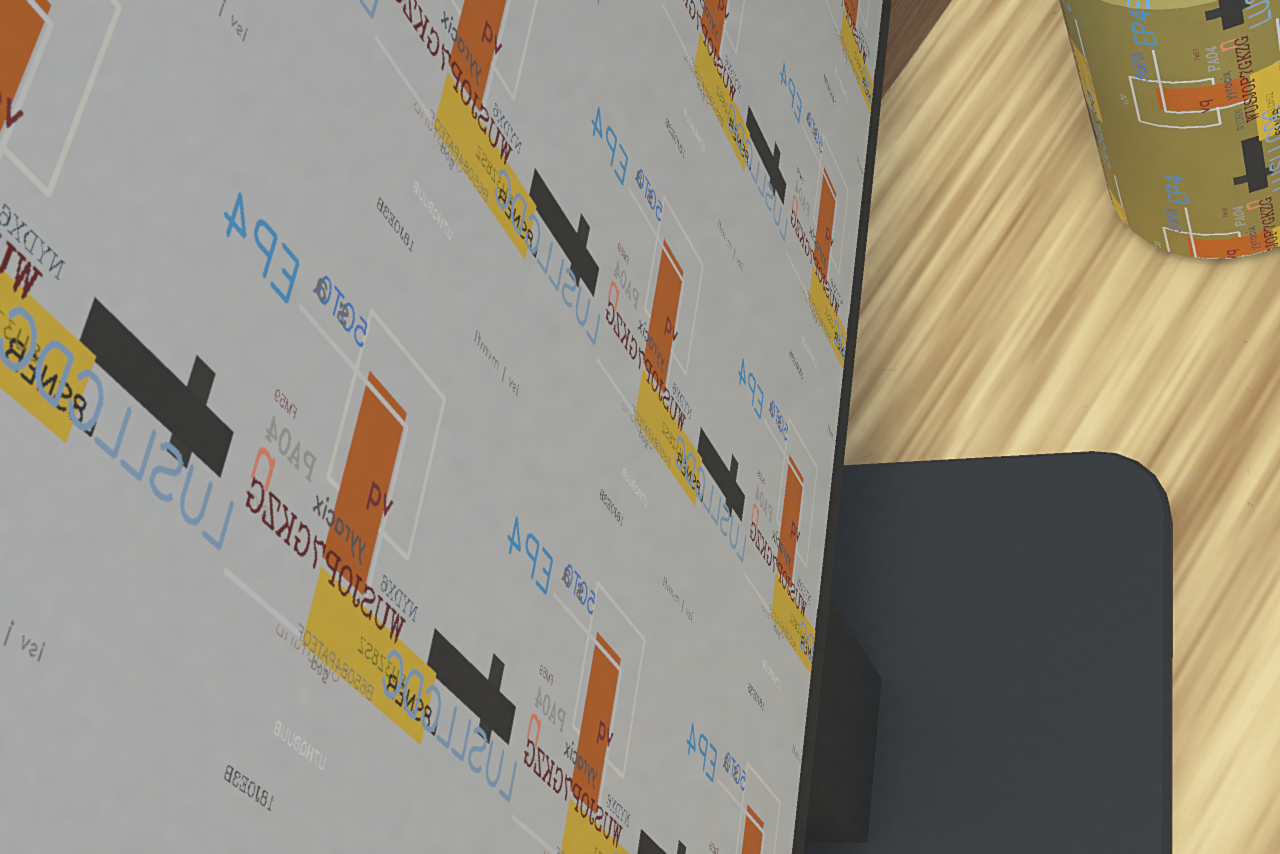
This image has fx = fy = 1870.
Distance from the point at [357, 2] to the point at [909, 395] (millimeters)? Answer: ~401 millimetres
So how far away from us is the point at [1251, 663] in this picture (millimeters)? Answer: 575 millimetres from the camera.
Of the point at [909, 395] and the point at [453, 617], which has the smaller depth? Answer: The point at [453, 617], by the look of it.
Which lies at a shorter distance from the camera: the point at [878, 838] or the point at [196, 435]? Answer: The point at [196, 435] is in front.
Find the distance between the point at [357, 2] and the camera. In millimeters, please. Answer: It's roughly 300 millimetres from the lens.
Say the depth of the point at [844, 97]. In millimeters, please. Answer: It's about 570 millimetres away.
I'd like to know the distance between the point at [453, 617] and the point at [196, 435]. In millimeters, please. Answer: Roughly 77 millimetres in a straight line.
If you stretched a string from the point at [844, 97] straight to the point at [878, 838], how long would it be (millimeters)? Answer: 228 millimetres
